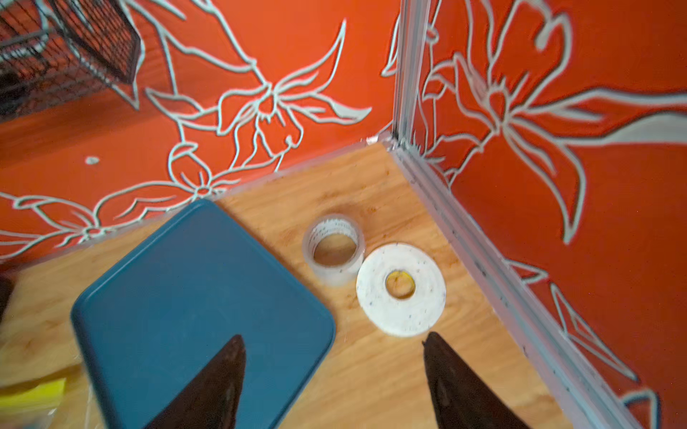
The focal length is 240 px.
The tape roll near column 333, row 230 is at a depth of 40.1 centimetres.
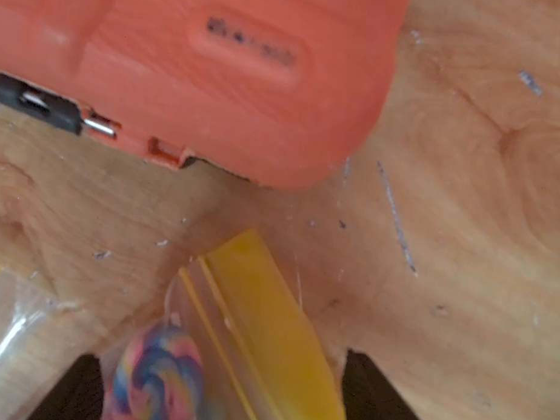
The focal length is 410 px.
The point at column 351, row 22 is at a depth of 7.7 centimetres.
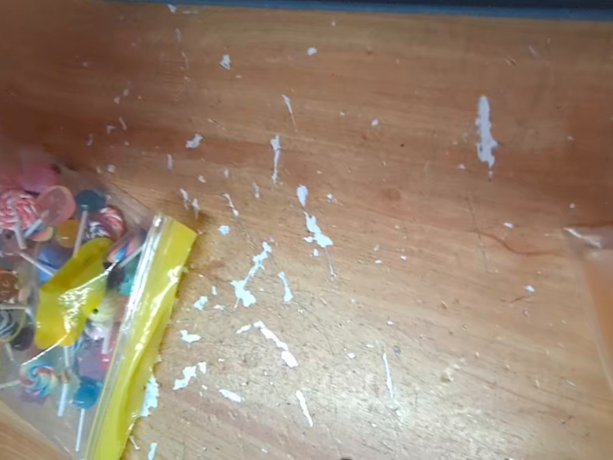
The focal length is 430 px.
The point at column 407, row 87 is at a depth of 19.7 centimetres.
